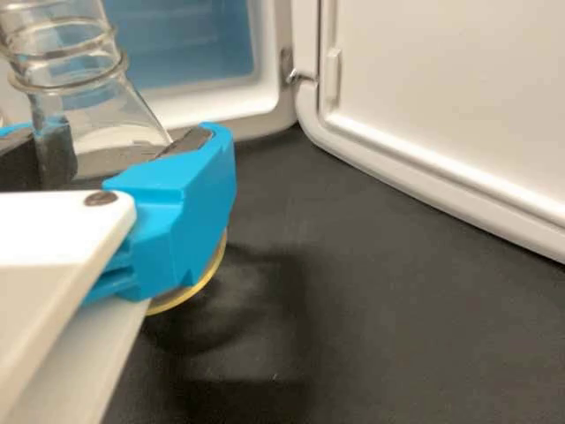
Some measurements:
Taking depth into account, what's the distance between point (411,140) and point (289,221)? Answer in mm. About 99 millimeters
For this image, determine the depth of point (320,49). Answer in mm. About 286 millimeters
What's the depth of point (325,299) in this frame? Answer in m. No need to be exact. About 0.22 meters
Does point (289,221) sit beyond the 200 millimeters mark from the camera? Yes
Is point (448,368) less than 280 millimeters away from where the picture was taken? Yes
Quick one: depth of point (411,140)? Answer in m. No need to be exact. About 0.26 meters
